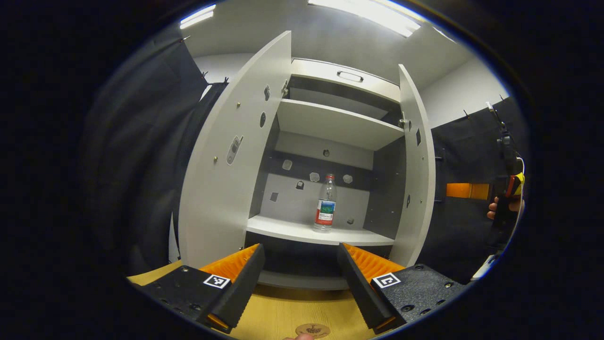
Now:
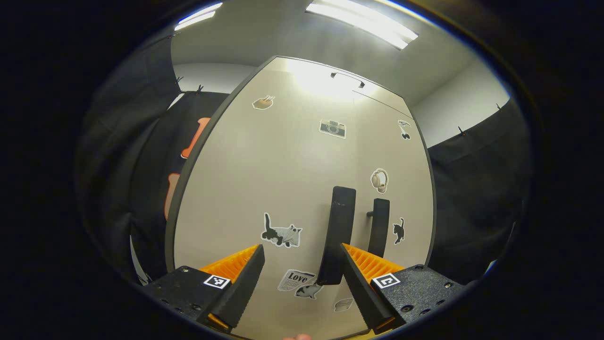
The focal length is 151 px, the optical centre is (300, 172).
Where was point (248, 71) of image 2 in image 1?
hidden
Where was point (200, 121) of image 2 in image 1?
hidden
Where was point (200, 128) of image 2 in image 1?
hidden
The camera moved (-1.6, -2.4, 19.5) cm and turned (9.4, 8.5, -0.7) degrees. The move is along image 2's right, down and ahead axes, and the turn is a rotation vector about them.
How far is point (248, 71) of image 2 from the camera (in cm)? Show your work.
Same point in image 1: hidden, so can't triangulate
Depth by eye ≈ 126.8 cm
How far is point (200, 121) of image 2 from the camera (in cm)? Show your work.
Same point in image 1: hidden, so can't triangulate
Depth by eye ≈ 67.9 cm
